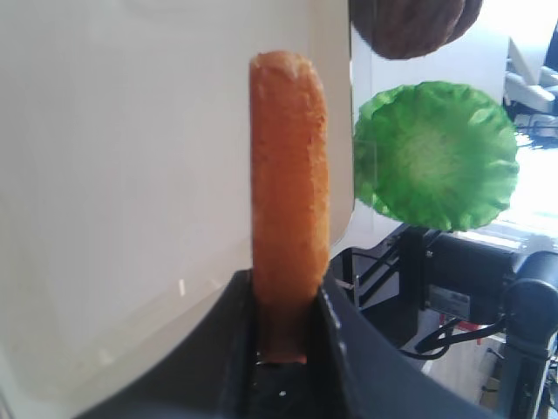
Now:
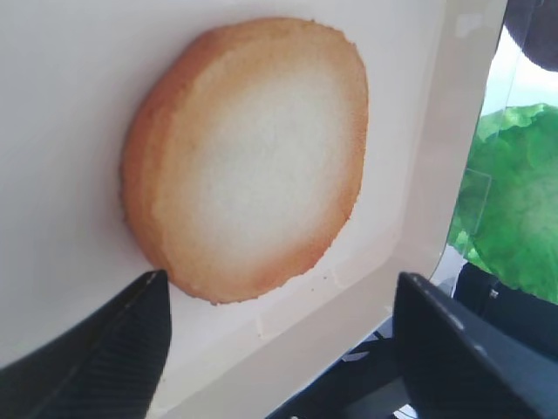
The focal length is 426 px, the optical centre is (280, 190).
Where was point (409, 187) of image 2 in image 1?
hidden
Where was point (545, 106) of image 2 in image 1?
[403, 86]
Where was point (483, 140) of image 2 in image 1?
[369, 118]
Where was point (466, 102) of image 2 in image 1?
[340, 90]
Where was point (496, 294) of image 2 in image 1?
[431, 254]
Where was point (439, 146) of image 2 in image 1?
[331, 124]
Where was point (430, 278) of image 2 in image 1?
[348, 224]
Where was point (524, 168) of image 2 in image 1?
[399, 134]
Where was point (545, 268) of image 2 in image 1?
[432, 205]
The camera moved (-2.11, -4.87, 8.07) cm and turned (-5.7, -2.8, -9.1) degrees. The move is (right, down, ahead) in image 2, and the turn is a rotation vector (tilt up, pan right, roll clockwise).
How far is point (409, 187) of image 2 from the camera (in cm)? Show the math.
Match in image 1: hidden, so can't triangulate
Estimated depth ≈ 24.4 cm
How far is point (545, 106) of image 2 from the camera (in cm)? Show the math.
Match in image 1: (403, 86)
Lens distortion: small
Without the rotation = (403, 86) rotated by (5.7, 2.8, 9.1) degrees = (449, 62)
Parallax in x = 449 - 545 = -96 px
Pixels from centre = 449 - 280 = 169 px
Depth = (focal length · move right - pixels from centre · move ahead) / parallax = (426 · (-2.11) - 169 · 8.07) / (-96) = (-898.86 - 1363.83) / (-96) = -2262.69 / (-96) = 23.6 cm
